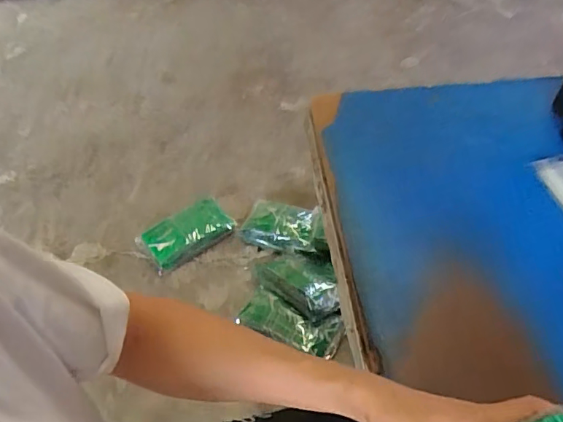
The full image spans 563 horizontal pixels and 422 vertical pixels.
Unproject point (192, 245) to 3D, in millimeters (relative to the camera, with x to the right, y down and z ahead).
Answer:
(-271, 106, 1446)

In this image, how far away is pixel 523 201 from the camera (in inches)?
24.39

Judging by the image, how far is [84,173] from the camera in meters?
1.700

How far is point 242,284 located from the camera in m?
1.429

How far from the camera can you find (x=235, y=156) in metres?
1.789

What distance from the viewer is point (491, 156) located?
25.71 inches

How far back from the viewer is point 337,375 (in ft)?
1.343

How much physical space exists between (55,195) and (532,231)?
1.535 metres

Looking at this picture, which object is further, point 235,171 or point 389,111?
point 235,171

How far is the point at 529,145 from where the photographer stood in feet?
2.145

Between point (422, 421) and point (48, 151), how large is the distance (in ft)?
6.428

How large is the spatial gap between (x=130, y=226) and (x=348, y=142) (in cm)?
111.4

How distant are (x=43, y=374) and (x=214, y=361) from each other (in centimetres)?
15.2

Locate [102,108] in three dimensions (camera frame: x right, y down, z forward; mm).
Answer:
(-745, -422, 1991)

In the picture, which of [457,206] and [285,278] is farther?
[285,278]

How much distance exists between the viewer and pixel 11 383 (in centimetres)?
27.8

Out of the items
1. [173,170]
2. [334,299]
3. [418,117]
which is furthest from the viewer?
[173,170]

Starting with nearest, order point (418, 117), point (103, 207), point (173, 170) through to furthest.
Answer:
point (418, 117)
point (103, 207)
point (173, 170)

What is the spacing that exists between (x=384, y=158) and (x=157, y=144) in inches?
57.43

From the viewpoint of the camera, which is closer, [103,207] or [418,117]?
[418,117]

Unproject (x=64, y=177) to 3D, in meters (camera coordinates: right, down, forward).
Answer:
(-0.778, -0.119, 1.708)

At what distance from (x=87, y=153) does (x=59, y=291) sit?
63.68 inches

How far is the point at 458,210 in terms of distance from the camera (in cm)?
62.3
